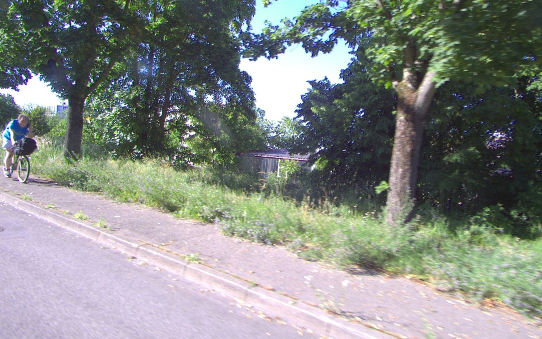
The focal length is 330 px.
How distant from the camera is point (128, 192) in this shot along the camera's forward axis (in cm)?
763

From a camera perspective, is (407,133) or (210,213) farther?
(210,213)

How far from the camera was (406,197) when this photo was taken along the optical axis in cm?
568

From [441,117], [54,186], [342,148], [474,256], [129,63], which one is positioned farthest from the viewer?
[129,63]

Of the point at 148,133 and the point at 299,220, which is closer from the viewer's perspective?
the point at 299,220

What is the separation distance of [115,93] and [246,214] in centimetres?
1323

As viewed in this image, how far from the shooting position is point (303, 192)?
35.1ft

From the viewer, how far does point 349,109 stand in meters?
13.0

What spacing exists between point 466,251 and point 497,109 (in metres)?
5.51

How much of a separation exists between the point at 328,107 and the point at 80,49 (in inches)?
374

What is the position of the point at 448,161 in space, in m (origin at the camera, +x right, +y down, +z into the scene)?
(6.68, -0.27, 12.04)

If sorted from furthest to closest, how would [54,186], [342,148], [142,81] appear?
[142,81] > [342,148] > [54,186]

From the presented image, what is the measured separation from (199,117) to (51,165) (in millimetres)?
7844

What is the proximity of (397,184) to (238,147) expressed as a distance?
38.3 ft

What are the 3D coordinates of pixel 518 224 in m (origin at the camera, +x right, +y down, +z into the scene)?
(7.95, 1.71, 10.21)

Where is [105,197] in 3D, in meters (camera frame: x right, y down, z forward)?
(-3.96, 0.64, 8.13)

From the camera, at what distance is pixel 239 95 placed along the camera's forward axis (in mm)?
16769

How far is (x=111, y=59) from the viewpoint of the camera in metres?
10.7

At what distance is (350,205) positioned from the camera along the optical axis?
30.8 ft

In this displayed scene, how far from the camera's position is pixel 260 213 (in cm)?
687

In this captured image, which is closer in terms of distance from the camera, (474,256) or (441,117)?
(474,256)

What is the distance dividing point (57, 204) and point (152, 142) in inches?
399

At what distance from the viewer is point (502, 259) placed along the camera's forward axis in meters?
4.65
